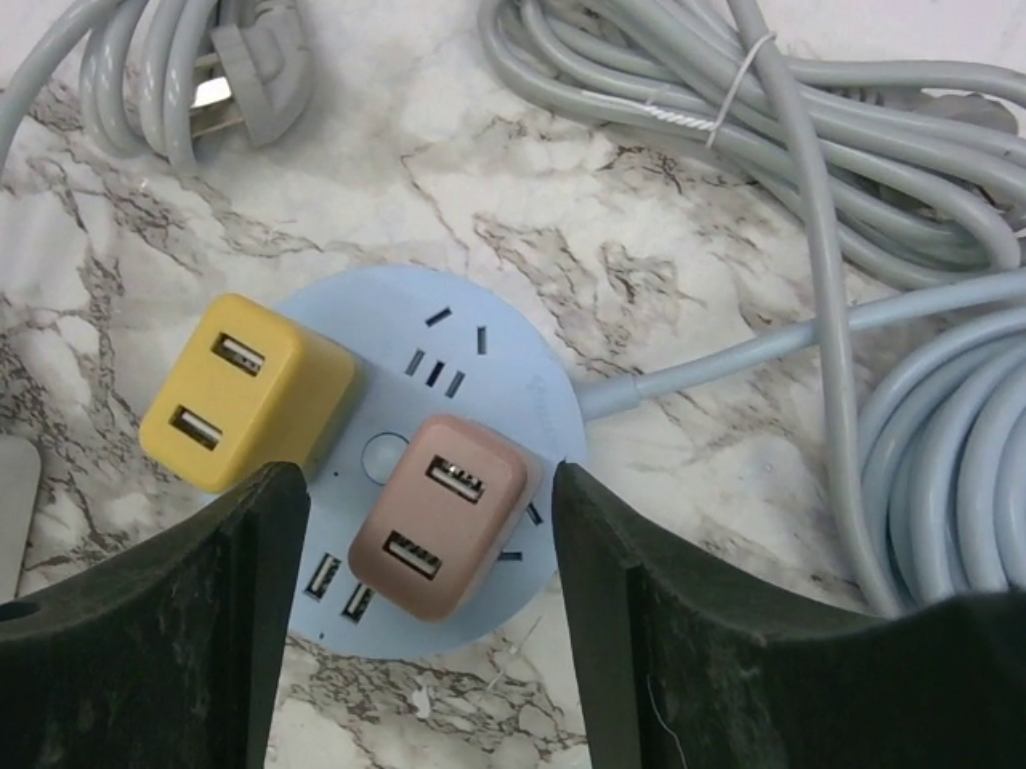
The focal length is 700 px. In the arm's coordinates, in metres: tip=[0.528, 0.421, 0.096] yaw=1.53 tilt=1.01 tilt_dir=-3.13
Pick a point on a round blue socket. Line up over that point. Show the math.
Round blue socket: pixel (457, 356)
Spot straight below the gripper: (425, 476)
Offset right in the image ≈ 0.004 m
Offset up in the image ≈ 0.033 m
Image right, in the arm's axes = (cos(yaw), sin(yaw)) = (cos(1.53), sin(1.53)) = (0.041, 0.999)
Image up, in the arm's axes = (-sin(yaw), cos(yaw)) = (-0.999, 0.041)
Move = offset right × image right + offset up × image up = 0.004 × (0.041, 0.999) + 0.033 × (-0.999, 0.041) = (-0.033, 0.005) m
New position = tip + move = (0.528, 0.421) + (-0.033, 0.005) = (0.495, 0.426) m
Length of the move = √((-0.033)² + 0.005²) = 0.033 m
Lined up before the move (within 0.02 m)? 0.033 ≥ 0.02, so no
